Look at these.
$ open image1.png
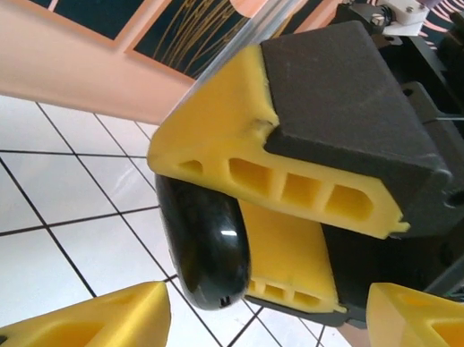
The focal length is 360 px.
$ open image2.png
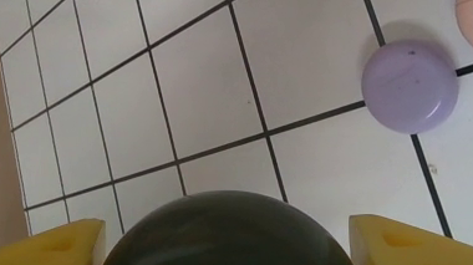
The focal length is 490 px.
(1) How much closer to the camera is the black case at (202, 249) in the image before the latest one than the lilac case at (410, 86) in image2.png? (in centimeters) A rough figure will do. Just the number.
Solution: 16
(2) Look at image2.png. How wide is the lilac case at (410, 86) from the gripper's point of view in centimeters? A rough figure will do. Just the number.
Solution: 5
